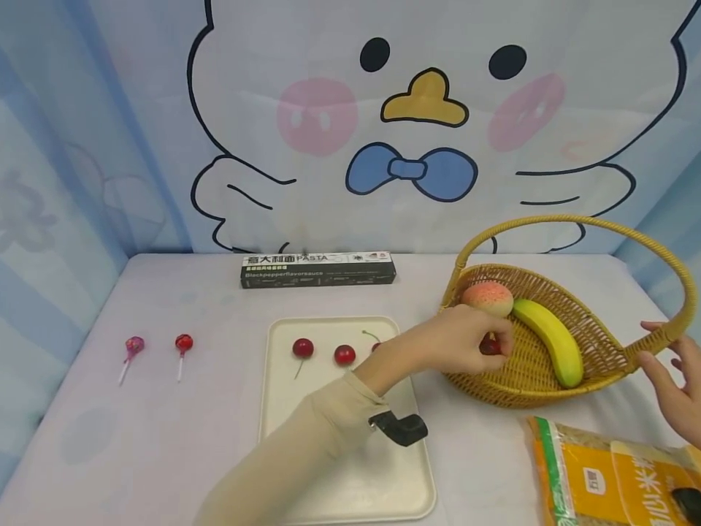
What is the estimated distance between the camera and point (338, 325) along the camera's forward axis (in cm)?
59.7

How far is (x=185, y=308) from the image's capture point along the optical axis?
1.971 ft

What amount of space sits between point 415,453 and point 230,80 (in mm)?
596

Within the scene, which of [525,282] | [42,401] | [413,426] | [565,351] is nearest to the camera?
[413,426]

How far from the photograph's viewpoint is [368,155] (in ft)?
1.87

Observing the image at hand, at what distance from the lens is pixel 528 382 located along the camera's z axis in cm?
54.1

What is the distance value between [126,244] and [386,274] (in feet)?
1.68

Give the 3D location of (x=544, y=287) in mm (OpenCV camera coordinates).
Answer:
(321, 45, 611)

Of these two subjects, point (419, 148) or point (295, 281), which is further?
point (295, 281)

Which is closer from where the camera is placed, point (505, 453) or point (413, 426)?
point (413, 426)

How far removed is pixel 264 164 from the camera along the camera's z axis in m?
0.56

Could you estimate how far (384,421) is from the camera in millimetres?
370

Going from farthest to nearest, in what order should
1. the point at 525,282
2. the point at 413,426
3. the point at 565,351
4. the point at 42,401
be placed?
the point at 525,282 > the point at 565,351 > the point at 42,401 > the point at 413,426

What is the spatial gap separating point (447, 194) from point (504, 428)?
1.317ft

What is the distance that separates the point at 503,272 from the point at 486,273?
0.095 ft

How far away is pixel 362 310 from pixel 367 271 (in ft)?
0.26

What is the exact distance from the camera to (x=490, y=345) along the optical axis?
0.45 m

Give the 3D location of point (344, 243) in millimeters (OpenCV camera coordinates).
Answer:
(-12, -44, 720)

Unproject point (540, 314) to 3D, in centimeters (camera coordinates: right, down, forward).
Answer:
(31.1, 9.3, 60.0)

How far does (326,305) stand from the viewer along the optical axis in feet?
2.08

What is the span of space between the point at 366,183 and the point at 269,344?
13.21 inches

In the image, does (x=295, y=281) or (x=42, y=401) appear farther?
(x=295, y=281)

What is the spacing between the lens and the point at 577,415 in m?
0.52
